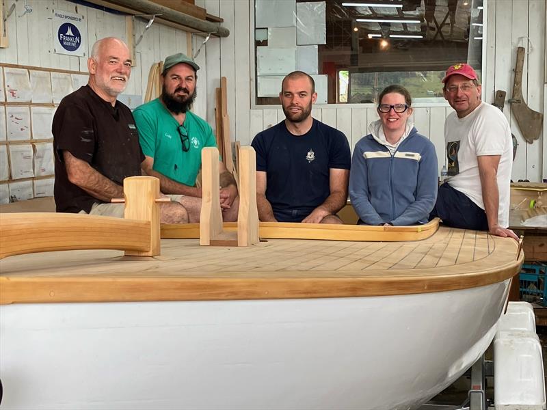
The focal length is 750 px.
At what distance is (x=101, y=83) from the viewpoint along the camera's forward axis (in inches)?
129

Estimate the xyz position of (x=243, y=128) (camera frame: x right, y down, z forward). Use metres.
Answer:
(-0.26, -0.67, 6.50)

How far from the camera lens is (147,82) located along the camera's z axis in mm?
5348

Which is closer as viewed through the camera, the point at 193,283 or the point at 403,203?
the point at 193,283

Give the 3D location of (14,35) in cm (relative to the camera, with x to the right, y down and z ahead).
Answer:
(-136, -89, 392)

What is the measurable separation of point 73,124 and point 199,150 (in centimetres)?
102

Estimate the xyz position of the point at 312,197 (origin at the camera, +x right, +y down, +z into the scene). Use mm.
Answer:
(194, -39, 3746)

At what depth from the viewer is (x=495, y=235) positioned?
3188mm

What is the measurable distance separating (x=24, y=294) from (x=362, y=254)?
1135 mm

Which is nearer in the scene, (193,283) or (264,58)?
(193,283)

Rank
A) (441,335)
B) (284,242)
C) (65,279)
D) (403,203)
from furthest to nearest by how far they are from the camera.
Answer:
1. (403,203)
2. (284,242)
3. (441,335)
4. (65,279)

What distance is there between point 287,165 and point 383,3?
285 cm

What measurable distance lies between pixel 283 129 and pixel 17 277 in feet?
7.65

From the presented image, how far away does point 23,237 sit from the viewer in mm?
1725

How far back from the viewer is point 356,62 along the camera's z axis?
20.1 feet

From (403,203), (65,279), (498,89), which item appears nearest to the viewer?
(65,279)

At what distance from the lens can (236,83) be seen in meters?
6.50

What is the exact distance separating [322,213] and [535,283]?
2037 millimetres

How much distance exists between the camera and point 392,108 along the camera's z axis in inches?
128

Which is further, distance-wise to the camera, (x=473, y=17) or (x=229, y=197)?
(x=473, y=17)

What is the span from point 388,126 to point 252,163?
1.04 metres

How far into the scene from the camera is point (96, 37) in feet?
15.3

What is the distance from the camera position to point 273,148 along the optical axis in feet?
12.4
